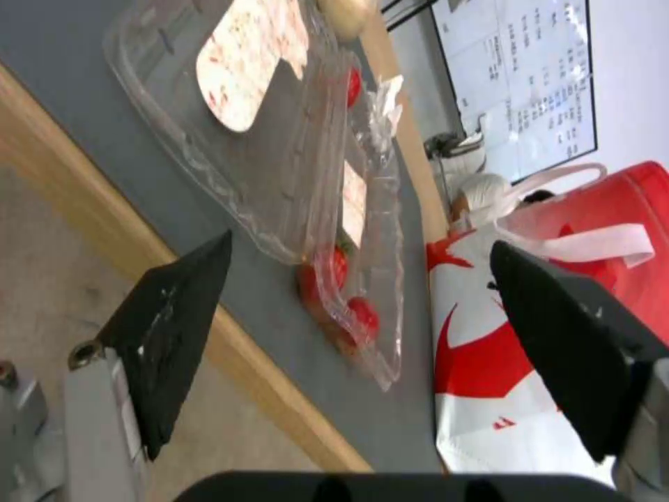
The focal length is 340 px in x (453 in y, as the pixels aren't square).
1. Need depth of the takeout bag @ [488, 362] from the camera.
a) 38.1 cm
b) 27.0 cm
a
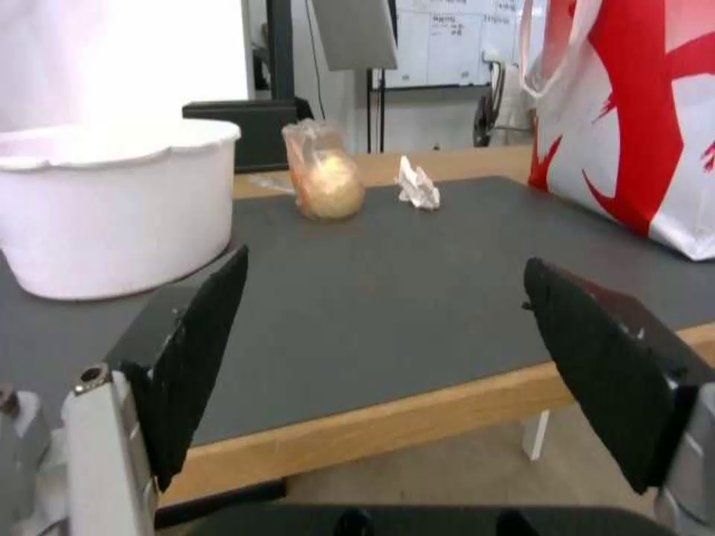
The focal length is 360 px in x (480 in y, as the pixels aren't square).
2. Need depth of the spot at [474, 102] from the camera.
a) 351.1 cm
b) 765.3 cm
a
